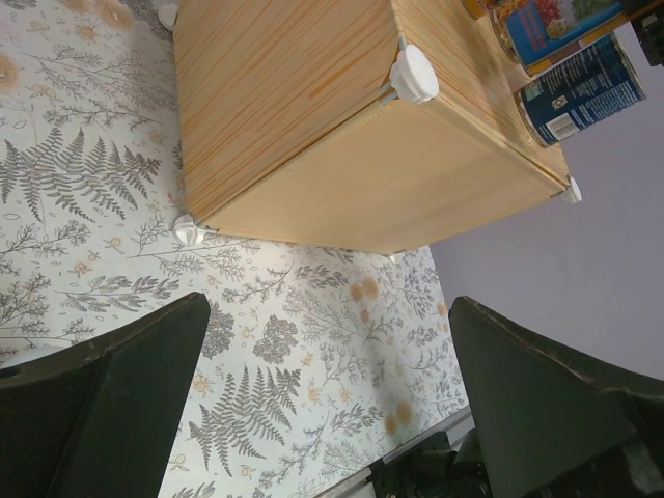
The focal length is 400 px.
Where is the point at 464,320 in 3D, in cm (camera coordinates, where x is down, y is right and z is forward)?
(2.2, 4.3, 13.4)

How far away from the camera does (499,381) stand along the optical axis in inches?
4.14

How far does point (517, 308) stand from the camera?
31.57 inches

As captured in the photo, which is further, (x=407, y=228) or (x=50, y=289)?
(x=407, y=228)

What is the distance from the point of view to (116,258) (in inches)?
15.26

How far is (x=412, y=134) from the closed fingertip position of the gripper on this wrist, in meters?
0.22

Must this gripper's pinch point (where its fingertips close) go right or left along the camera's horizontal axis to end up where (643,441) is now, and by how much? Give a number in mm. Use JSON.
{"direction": "right", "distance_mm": 47}

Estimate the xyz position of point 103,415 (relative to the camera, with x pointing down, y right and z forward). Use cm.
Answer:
(3.4, -4.9, 8.5)

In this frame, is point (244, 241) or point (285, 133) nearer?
point (285, 133)

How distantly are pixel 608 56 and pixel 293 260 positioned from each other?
1.427ft

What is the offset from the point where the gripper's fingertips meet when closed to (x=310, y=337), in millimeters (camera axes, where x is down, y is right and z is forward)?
(92, -28, 387)

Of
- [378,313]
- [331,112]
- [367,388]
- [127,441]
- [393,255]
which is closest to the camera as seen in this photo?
[127,441]

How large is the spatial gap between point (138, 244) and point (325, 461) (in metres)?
0.33

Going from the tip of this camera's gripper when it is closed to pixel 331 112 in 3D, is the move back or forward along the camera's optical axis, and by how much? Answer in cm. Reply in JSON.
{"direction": "forward", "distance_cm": 15.6}

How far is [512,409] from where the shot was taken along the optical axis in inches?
3.83

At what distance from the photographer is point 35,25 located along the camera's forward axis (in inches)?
15.87

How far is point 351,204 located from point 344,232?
10.5 centimetres

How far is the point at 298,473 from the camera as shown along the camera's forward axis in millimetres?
456

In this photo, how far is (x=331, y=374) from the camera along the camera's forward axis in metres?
0.54

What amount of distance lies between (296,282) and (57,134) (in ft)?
1.02

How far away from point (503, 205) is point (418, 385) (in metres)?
0.33

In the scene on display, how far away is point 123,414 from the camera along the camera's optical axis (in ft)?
0.30

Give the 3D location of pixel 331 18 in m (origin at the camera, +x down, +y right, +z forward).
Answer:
(-0.185, -0.002, 0.313)

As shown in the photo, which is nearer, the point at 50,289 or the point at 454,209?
the point at 50,289

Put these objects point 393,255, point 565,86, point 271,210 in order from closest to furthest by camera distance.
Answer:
point 271,210 → point 565,86 → point 393,255

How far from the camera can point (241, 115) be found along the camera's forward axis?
39.2 centimetres

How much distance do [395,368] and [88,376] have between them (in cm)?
60.7
